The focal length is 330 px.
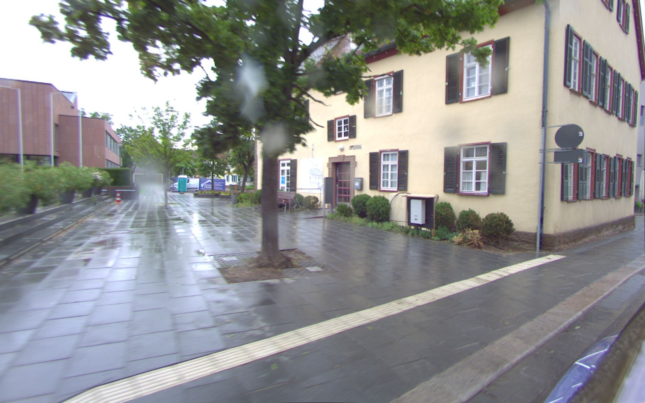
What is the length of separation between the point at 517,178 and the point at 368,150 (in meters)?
6.00

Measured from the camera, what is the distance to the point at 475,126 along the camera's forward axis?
11169 millimetres

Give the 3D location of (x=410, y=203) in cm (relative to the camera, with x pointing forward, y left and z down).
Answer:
(1055, -291, 17)

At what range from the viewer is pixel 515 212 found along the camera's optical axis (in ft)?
31.7

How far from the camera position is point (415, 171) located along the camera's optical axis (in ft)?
40.6

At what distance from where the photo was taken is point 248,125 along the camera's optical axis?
5.50 m

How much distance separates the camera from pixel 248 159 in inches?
1231

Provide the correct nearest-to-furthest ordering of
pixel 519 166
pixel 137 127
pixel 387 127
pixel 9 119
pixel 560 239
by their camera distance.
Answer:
1. pixel 560 239
2. pixel 519 166
3. pixel 387 127
4. pixel 137 127
5. pixel 9 119

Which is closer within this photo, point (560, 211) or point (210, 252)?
point (210, 252)

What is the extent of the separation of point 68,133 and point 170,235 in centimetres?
3496

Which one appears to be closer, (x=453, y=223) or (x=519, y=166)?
(x=519, y=166)

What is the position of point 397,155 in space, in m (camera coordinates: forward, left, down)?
(13.15, -3.15, -1.61)

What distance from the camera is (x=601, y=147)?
1153cm

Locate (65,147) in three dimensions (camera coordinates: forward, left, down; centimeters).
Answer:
(3482, 2640, -505)

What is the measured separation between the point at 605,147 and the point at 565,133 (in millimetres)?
5500

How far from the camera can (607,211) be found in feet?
40.3

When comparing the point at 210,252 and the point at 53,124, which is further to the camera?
the point at 53,124

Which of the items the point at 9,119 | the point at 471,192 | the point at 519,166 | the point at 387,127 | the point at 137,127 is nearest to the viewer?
the point at 519,166

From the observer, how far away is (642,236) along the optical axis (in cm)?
1247

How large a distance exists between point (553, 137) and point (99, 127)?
134 ft

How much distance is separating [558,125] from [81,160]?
4134 cm

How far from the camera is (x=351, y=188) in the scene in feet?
49.2

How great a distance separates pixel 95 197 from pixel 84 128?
2034cm
